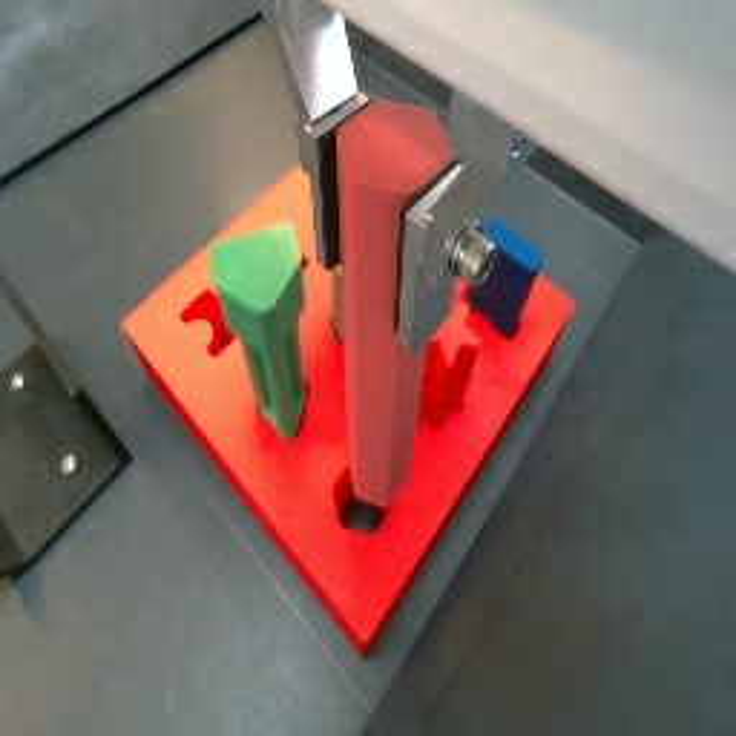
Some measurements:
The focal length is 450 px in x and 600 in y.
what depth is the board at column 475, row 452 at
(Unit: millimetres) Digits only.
273
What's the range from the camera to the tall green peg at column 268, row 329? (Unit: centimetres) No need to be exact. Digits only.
20
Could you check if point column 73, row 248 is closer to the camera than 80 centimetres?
Yes.
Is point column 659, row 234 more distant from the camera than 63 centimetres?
No.
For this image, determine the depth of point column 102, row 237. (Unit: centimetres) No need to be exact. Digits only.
41
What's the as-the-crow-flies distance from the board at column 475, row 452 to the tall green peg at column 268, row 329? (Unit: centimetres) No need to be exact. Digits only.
14
